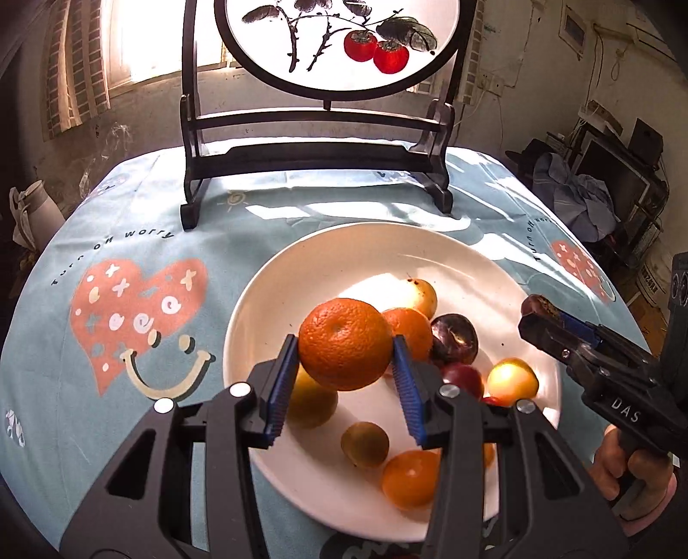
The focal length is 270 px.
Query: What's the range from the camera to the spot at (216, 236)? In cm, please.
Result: 24.6
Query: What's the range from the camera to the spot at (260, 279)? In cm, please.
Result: 18.7
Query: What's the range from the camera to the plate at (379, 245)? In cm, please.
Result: 24.8
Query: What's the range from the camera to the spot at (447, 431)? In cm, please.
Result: 6.3
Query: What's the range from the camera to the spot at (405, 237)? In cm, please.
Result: 25.3
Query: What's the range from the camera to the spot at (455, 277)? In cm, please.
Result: 24.6
